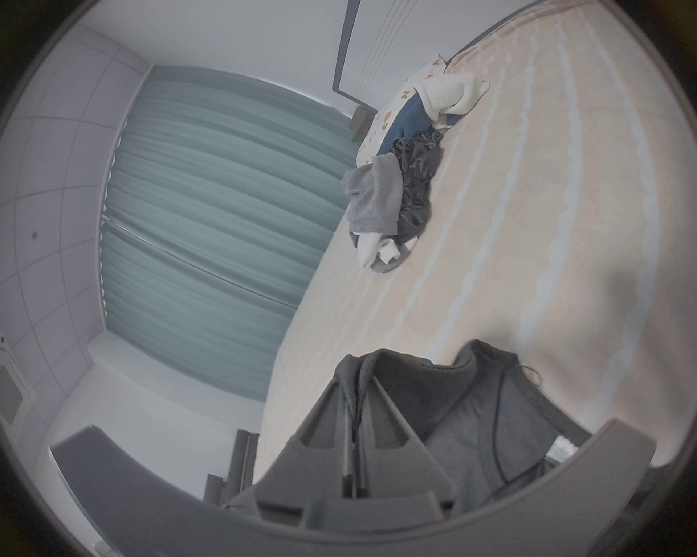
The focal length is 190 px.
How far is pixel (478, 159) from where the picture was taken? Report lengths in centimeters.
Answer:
Close to 21.7cm.
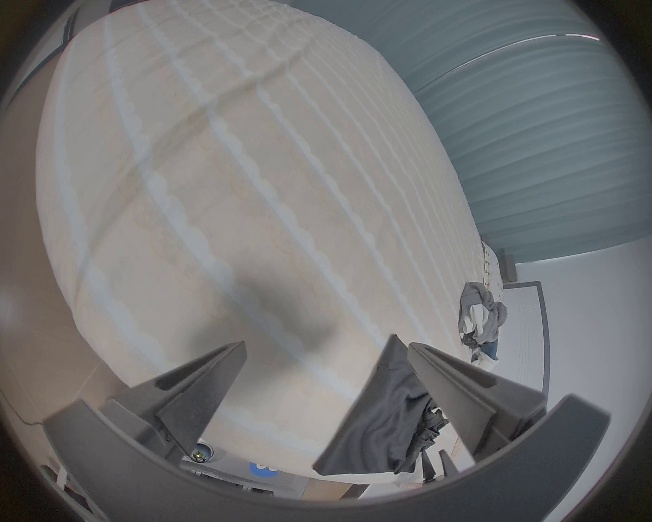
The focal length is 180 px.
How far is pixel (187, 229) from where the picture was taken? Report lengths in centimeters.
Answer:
Close to 10.9cm.
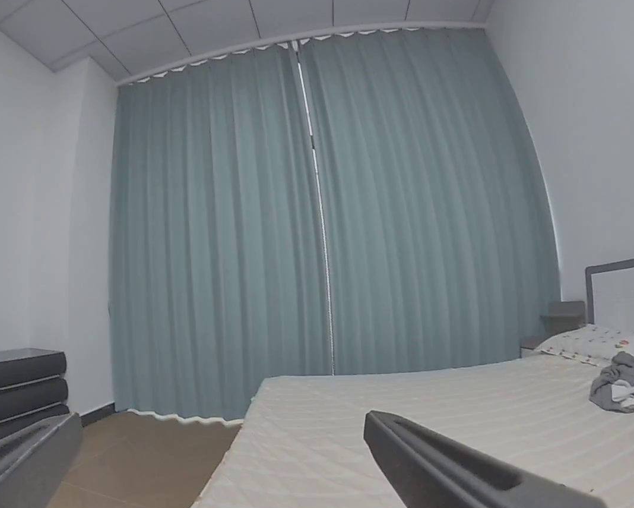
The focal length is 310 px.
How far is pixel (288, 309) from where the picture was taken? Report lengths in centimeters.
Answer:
Close to 199.1cm.
